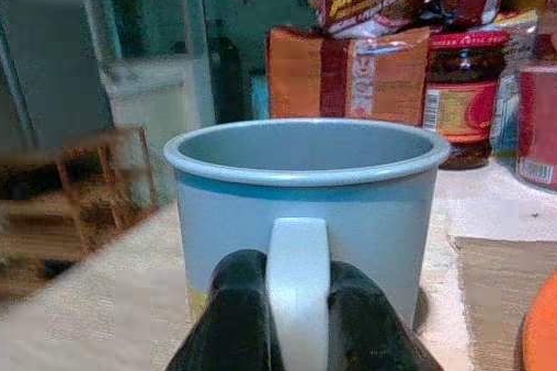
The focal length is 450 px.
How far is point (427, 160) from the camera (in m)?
0.113
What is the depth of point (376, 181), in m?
0.104
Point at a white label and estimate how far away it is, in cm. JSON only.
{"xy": [534, 170], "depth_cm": 33.3}
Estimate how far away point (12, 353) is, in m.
0.202
